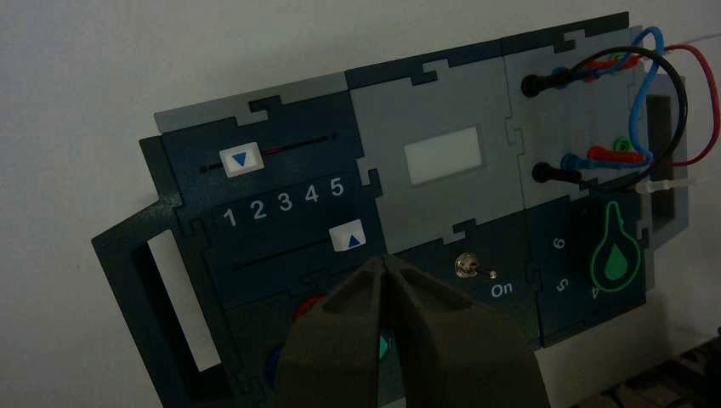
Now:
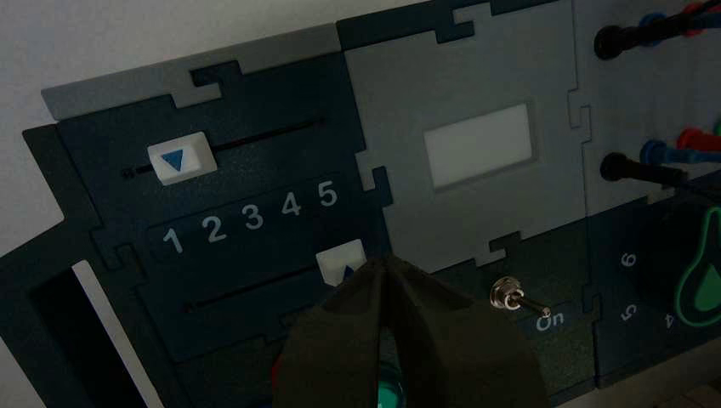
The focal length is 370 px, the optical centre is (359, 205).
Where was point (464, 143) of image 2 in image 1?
[432, 153]
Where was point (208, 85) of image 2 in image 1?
[260, 111]
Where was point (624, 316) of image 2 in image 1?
[559, 288]
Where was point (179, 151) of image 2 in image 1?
[243, 153]
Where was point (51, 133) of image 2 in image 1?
[157, 141]
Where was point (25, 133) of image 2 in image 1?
[140, 141]
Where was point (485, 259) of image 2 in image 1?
[449, 239]
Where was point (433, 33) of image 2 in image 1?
[409, 79]
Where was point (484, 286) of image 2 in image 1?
[450, 259]
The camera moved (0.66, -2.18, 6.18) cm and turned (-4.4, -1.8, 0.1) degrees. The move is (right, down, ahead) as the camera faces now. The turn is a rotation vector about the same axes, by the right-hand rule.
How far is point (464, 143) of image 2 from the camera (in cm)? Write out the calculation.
Same point in image 1: (432, 153)
Lens distortion: small
Without the rotation = (432, 153) rotated by (4.4, 1.8, -0.1) degrees = (445, 123)
Parallax in y = 123 - 143 = -20 px
Pixels from centre = 123 - 205 = -82 px
Depth = (focal length · move down - pixels from centre · move ahead) / parallax = (370 · (-2.18) - (-82) · 6.18) / (-20) = (-806.6 - (-506.76)) / (-20) = -299.84 / (-20) = 15.0 cm
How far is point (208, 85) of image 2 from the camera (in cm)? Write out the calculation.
Same point in image 1: (260, 111)
Lens distortion: small
Without the rotation = (260, 111) rotated by (4.4, 1.8, -0.1) degrees = (270, 81)
Parallax in x = 270 - 208 = 62 px
Pixels from centre = 270 - 359 = -89 px
Depth = (focal length · move right - pixels from centre · move ahead) / parallax = (370 · 0.66 - (-89) · 6.18) / 62 = (244.2 - (-550.02)) / 62 = 794.22 / 62 = 12.8 cm
